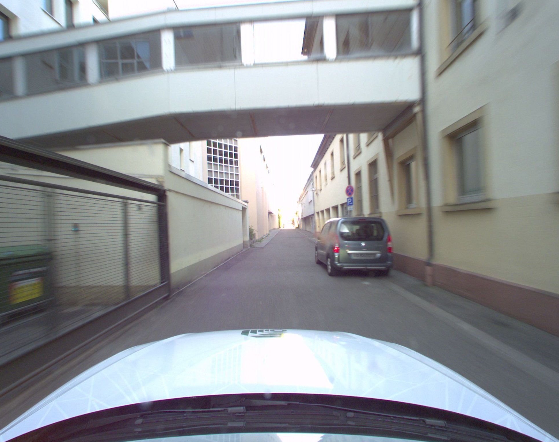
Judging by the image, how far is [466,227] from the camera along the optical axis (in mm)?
5694

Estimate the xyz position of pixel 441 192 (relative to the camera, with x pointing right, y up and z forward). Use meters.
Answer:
(3.57, 0.62, 6.48)

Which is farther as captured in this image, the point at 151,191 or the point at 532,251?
the point at 151,191

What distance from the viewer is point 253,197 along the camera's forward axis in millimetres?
24594

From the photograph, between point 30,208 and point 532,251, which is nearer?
point 532,251

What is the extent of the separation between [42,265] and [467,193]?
29.1 feet

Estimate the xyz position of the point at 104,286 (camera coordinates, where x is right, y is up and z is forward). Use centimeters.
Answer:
(-395, -146, 602)

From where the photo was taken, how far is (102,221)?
19.8 feet

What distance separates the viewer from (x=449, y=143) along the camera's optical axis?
20.6 ft

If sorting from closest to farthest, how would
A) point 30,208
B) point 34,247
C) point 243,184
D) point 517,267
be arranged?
point 517,267, point 34,247, point 30,208, point 243,184

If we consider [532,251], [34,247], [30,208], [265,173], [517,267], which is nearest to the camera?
[532,251]

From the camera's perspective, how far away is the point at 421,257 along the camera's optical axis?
7560mm

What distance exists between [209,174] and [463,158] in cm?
1878

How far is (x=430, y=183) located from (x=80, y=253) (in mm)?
8355

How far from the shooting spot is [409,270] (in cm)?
830

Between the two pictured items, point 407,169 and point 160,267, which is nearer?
point 160,267

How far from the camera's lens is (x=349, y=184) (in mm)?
14368

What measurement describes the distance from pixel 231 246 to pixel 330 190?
36.7 feet

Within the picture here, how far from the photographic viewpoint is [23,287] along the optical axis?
505 cm

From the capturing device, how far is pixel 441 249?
6615 mm

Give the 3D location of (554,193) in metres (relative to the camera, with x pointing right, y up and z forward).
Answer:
(3.44, 0.33, 3.77)

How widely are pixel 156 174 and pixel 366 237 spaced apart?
584 centimetres

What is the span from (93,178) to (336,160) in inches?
662
